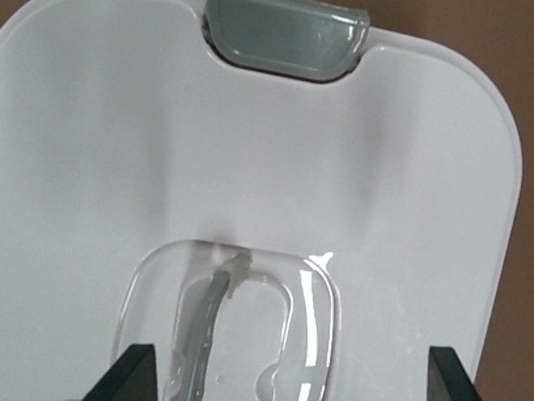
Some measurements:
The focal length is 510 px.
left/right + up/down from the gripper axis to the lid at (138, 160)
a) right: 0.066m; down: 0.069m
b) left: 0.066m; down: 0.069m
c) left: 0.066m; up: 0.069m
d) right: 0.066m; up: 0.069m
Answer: c)
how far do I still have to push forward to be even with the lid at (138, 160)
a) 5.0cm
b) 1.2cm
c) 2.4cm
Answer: a)
